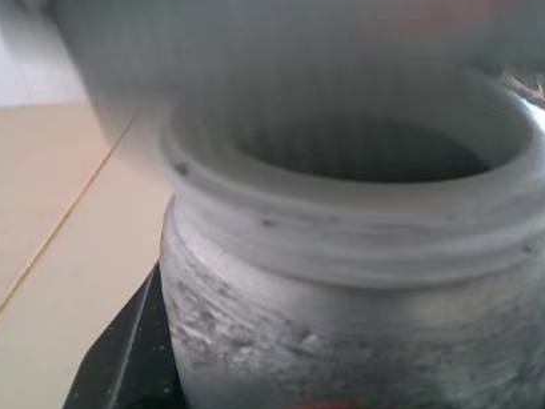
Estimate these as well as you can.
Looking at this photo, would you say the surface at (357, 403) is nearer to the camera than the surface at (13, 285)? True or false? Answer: true
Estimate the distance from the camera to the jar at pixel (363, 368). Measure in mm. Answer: From where the picture was taken, the jar at pixel (363, 368) is about 53 mm away.
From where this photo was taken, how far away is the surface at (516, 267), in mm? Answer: The range from the camera to the surface at (516, 267) is 53 mm.
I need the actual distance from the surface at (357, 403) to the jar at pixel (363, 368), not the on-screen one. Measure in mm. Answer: The real-world distance between the surface at (357, 403) and the jar at pixel (363, 368) is approximately 4 mm.
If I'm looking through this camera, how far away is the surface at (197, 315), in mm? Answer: From the lens, the surface at (197, 315) is about 57 mm away.
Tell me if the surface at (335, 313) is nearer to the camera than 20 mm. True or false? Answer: false
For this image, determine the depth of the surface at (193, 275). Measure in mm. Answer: As far as I can tell, the surface at (193, 275) is 56 mm from the camera.
